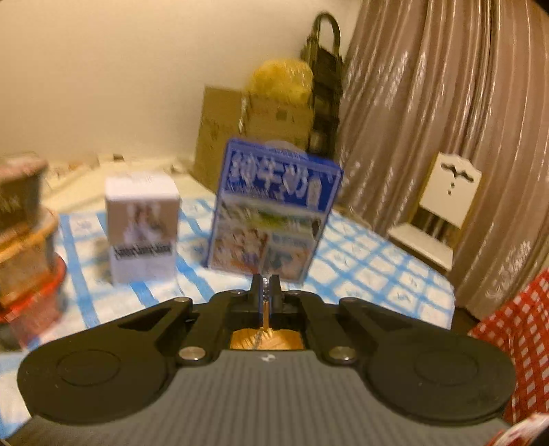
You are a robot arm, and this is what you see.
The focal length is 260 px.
More than 100 in between the camera and the surface at (x=291, y=18)? Return a boolean. False
how far away is the surface at (x=353, y=327) from the surface at (x=182, y=253) The straight-line distance between the surface at (x=182, y=253) and the surface at (x=353, y=327) is 21.7 in.
Who's farther from the camera here, the surface at (x=348, y=58) or the surface at (x=60, y=176)? In this photo, of the surface at (x=348, y=58) and the surface at (x=60, y=176), the more distant one is the surface at (x=348, y=58).
What is the depth value of the surface at (x=182, y=253)? Measured from the camera, the surface at (x=182, y=253) is 22.7 in away.
In this image, which is closer: the surface at (x=330, y=6) or the surface at (x=353, y=327)? From the camera's viewpoint, the closer of the surface at (x=330, y=6) and the surface at (x=353, y=327) is the surface at (x=353, y=327).
Please tell me the depth of the surface at (x=249, y=353) as seen from the camera. The camera is separated from the surface at (x=249, y=353) by 2.4 in.
